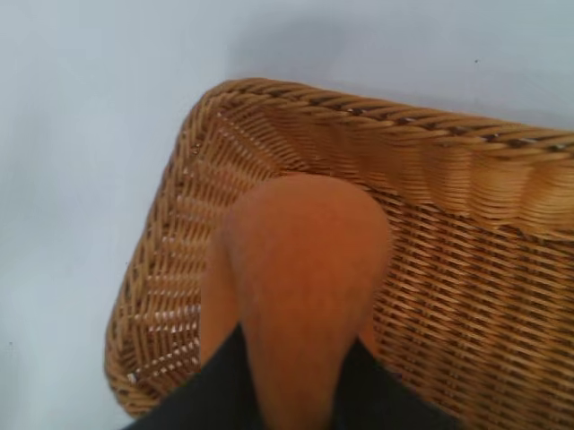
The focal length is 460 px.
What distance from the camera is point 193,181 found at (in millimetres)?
257

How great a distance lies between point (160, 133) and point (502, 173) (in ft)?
0.846

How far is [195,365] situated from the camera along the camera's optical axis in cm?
26.9

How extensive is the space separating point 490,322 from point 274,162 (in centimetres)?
15.5

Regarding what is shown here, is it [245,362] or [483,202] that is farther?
[483,202]

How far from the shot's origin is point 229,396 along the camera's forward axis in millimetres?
72

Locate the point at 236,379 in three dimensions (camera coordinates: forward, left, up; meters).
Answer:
(0.077, 0.010, -0.029)

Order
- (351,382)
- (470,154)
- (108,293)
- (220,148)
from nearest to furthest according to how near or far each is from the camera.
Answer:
(351,382) < (470,154) < (220,148) < (108,293)

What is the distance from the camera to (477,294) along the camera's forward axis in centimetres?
24.8

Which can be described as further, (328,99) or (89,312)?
(89,312)

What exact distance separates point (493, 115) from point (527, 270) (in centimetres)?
9.0

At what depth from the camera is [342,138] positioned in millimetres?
240

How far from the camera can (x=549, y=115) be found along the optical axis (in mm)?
256

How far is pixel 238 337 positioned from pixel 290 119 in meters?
0.171

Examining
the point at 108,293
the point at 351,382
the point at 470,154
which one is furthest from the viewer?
the point at 108,293

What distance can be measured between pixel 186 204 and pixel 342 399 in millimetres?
201

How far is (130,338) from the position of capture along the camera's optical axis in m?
0.244

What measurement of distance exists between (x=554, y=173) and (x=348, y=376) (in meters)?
0.150

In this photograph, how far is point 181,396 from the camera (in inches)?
2.82

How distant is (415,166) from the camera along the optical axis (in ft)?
0.763

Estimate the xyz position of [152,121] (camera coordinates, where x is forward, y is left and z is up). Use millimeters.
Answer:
(368, 114, 69)

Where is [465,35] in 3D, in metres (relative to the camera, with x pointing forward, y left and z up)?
(0.281, -0.104, 0.105)

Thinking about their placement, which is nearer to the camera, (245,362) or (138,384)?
(245,362)
